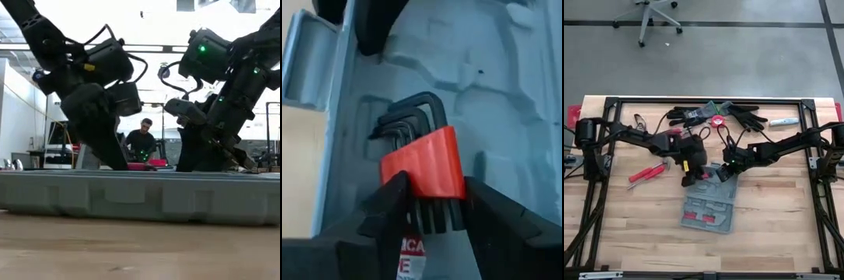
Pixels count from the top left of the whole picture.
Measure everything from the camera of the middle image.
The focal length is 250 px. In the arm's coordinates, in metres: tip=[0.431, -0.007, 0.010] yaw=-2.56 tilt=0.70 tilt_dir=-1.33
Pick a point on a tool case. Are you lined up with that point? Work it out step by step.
Tool case: at (513, 101)
Spot straight below the gripper: (436, 186)
Gap right in the picture ≈ 0.060 m
Gap up in the picture ≈ 0.057 m
Picture right, in the arm's axes = (cos(yaw), sin(yaw)) = (cos(-2.56), sin(-2.56)) = (-0.836, -0.549)
Picture up, in the arm's axes = (-sin(yaw), cos(yaw)) = (0.549, -0.836)
Move = gap right * picture right + gap up * picture up = 0.060 * (-0.836, -0.549) + 0.057 * (0.549, -0.836) = (-0.019, -0.081) m
New position = tip + move = (0.431, -0.007) + (-0.019, -0.081) = (0.412, -0.088) m
Distance to move = sqrt((-0.019)^2 + (-0.081)^2) = 0.083 m
Lined up (within 0.02 m)? 0.083 >= 0.02, so no
